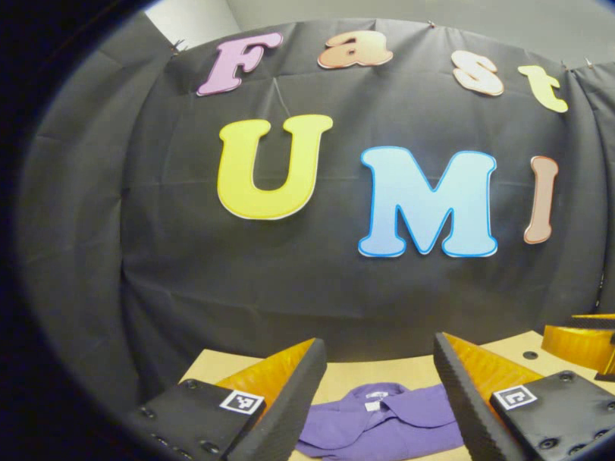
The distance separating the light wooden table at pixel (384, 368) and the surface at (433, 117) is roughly 85 centimeters.
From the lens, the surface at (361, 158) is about 60 centimeters away.
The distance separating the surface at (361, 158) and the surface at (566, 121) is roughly 94 centimeters.
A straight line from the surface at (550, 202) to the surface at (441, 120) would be 50 centimeters long.
